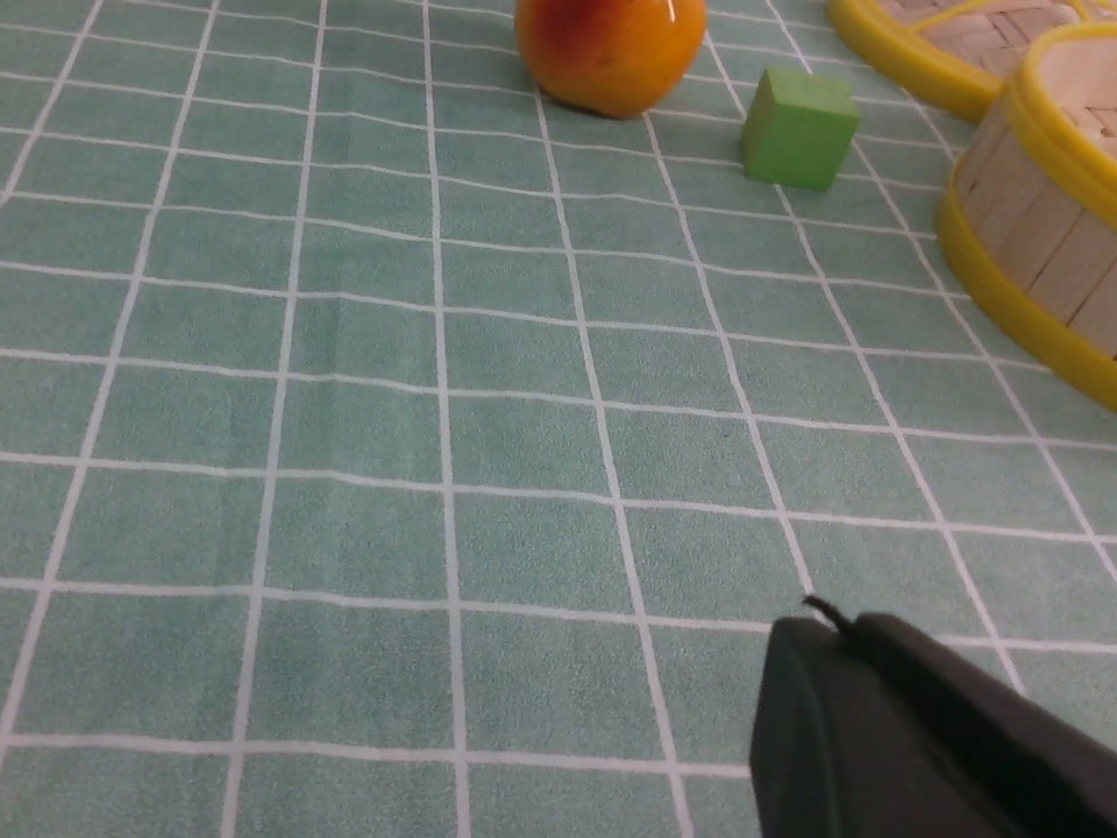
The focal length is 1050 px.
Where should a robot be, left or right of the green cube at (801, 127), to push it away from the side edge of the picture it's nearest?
Right
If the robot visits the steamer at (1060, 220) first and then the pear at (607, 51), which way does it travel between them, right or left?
Left
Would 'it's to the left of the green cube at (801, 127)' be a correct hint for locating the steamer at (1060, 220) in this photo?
No
